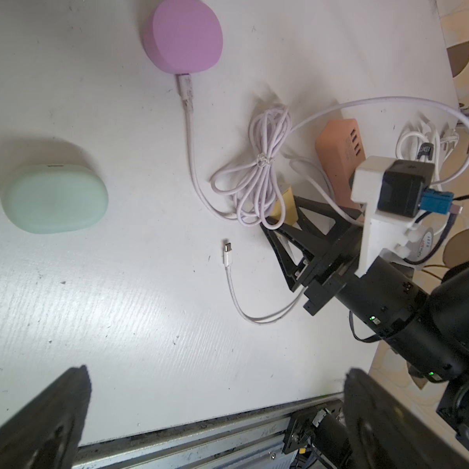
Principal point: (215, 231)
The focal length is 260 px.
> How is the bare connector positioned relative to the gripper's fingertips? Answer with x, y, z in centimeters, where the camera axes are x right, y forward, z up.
(1.3, 18.9, 3.5)
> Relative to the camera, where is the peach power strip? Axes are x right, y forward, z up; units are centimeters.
(14.9, 31.7, 10.4)
